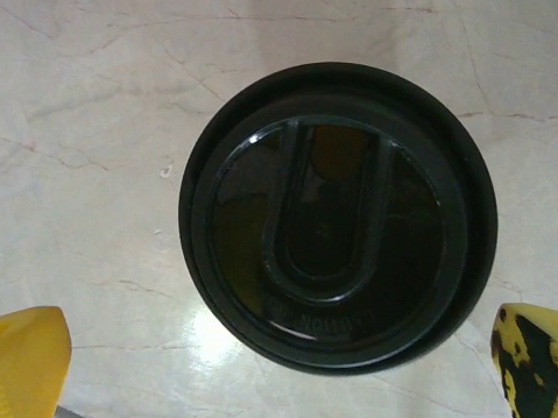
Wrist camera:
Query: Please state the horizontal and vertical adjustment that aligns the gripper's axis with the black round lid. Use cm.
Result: Right 1.5cm; up 0.7cm
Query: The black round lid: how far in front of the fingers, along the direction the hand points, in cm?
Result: 3.0cm
